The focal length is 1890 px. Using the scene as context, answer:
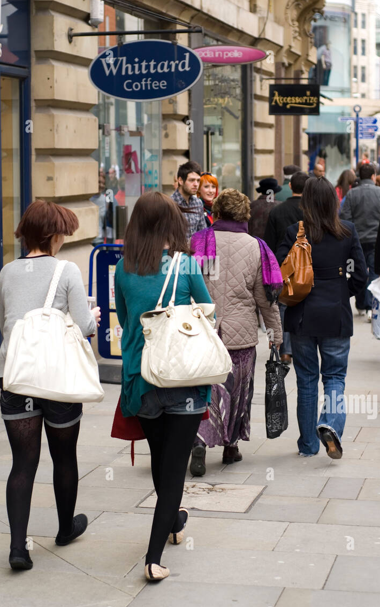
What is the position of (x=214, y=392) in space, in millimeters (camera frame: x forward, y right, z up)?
(11967, 158, -567)

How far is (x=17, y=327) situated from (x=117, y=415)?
87cm

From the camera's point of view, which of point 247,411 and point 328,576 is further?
point 247,411

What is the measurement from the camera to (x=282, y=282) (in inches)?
473

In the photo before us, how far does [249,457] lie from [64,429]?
3.99 m

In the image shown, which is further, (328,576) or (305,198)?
(305,198)

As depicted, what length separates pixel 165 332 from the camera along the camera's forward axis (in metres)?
8.25

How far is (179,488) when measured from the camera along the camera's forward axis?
8.48m

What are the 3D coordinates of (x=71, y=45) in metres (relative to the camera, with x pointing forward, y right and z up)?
(18.40, -1.15, 2.52)

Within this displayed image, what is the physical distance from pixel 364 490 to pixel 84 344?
302cm

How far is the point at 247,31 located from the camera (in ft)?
104

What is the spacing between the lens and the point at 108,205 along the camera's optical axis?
2175cm

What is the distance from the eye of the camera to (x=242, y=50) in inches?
971

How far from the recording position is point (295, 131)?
41.2 metres

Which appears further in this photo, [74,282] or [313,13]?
[313,13]

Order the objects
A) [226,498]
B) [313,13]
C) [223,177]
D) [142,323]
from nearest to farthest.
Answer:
[142,323] → [226,498] → [223,177] → [313,13]

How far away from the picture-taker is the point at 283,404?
12189 millimetres

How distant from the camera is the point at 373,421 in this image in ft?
47.6

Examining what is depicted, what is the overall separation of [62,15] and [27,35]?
65cm

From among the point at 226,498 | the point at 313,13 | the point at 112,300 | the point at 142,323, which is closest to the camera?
the point at 142,323

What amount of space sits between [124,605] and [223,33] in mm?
22630

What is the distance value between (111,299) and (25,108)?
209 cm

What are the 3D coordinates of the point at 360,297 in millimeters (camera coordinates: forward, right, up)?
(24710, 2232, 84)
